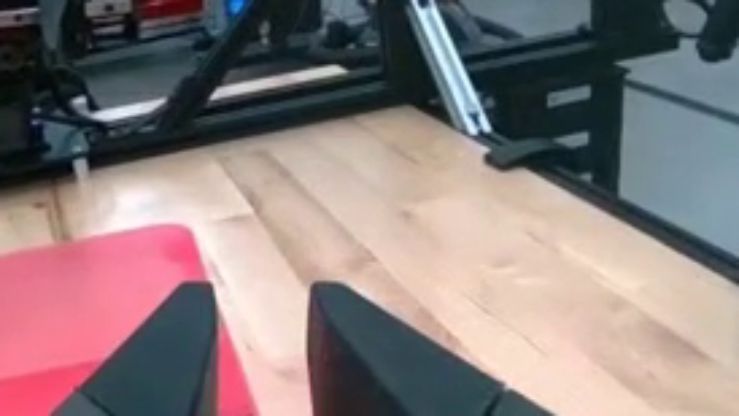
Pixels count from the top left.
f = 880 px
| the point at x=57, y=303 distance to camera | 17.3 inches |
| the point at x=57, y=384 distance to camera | 17.1 inches |
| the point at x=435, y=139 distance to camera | 29.6 inches |
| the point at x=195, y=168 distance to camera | 28.7 inches |
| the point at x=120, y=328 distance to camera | 17.9 inches |
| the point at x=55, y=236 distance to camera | 24.5 inches |
